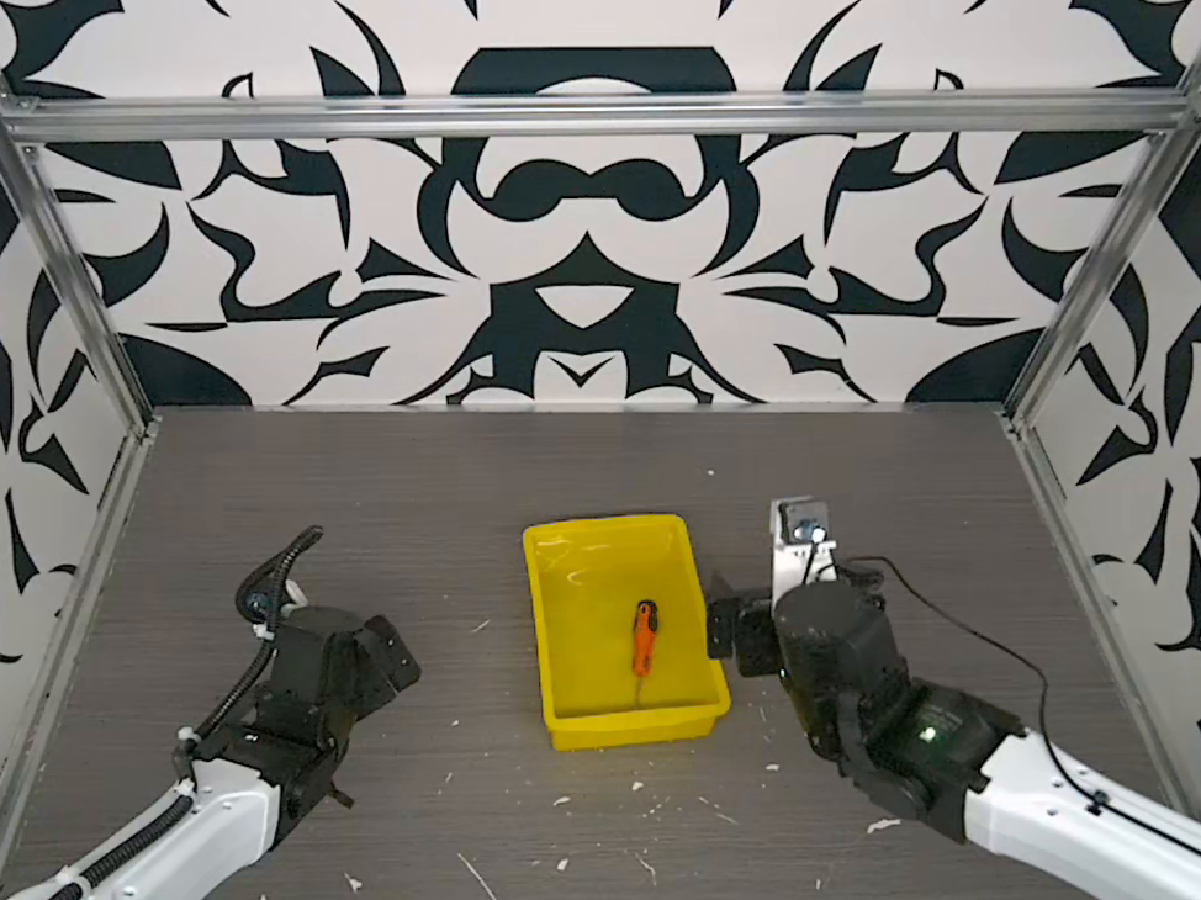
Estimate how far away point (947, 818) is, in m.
0.563
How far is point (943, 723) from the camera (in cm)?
57.8
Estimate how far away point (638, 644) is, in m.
1.003
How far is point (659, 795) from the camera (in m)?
0.906
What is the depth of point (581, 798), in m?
0.901
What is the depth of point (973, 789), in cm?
53.9
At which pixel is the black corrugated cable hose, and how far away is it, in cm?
(179, 788), 57.9 cm
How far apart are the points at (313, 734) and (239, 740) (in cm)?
5.4
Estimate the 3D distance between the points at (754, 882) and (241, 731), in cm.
48.9
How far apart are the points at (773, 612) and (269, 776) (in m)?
0.345
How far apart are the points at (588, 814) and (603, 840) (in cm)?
2.8
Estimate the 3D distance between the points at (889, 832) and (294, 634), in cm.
58.9
